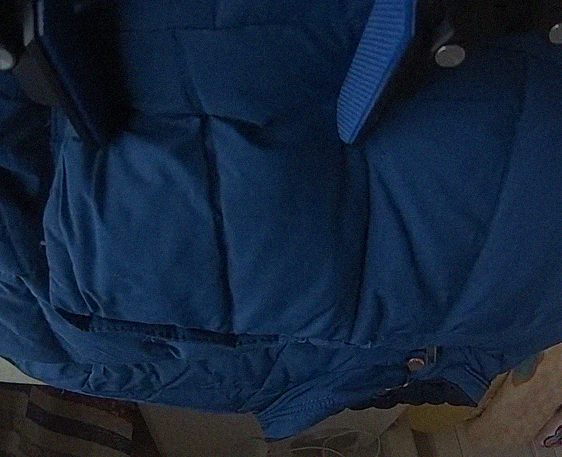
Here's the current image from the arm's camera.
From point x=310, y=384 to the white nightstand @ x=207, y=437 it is 0.597 meters.
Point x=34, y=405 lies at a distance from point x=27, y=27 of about 0.679 meters.
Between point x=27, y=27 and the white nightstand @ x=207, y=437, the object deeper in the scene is the white nightstand @ x=207, y=437.
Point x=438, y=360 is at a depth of 0.267 meters.
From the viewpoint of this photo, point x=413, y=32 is 0.073 meters away.
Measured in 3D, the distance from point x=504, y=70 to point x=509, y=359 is 0.260 meters.
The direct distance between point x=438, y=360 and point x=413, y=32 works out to 0.247 meters.
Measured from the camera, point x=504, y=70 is 0.119 meters away.
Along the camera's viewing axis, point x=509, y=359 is 0.294 meters out.
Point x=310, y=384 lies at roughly 0.248 meters from the camera.
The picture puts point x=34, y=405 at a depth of 0.547 meters.
